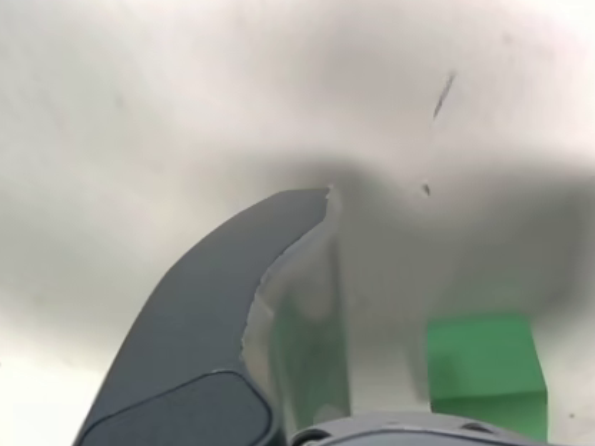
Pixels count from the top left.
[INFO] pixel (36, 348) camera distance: 26.0 centimetres
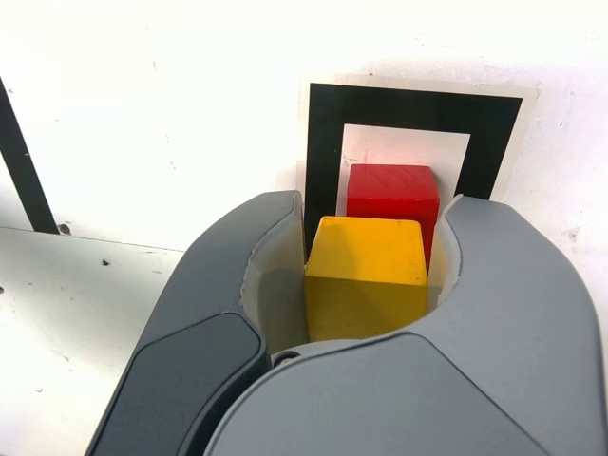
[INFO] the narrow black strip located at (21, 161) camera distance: 22.9 centimetres
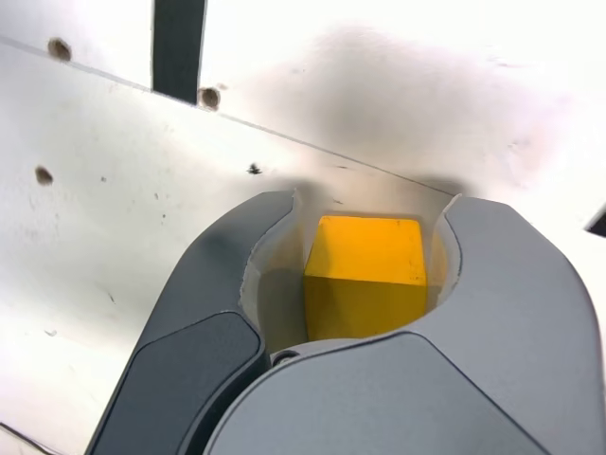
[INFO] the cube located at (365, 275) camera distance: 12.3 centimetres
